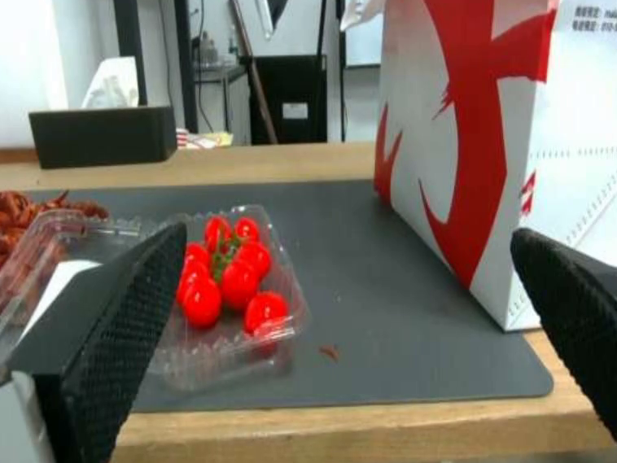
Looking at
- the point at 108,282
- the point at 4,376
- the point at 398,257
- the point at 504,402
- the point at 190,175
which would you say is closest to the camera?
the point at 4,376

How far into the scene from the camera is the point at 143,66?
36.42 inches

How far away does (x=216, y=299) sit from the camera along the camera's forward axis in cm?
30.1

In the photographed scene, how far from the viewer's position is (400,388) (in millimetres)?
241

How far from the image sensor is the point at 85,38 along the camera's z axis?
0.858 m

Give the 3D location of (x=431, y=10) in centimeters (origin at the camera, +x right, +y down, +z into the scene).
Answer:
(10.2, -13.8, 32.2)

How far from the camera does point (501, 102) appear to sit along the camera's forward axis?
0.855ft

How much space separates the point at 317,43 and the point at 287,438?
263.6cm

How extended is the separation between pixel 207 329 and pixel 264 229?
0.353 feet

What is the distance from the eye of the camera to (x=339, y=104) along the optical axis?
2.747 meters

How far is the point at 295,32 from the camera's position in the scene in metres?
2.636

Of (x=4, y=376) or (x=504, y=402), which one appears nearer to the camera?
(x=4, y=376)

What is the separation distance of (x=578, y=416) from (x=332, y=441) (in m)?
0.138

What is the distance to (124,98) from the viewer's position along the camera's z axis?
2.426ft

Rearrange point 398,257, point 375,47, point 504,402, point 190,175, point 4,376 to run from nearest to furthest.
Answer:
point 4,376 → point 504,402 → point 398,257 → point 190,175 → point 375,47

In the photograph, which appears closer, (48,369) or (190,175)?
(48,369)

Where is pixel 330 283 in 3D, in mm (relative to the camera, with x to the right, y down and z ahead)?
(19, 34, 347)

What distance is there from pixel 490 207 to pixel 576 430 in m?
0.116

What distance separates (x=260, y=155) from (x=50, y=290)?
0.494m

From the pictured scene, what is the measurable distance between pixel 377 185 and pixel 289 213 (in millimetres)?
120

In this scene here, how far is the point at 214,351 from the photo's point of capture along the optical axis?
0.784 feet

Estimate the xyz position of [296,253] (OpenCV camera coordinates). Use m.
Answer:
(-0.012, 0.016, 0.399)

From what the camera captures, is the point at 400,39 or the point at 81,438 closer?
the point at 81,438
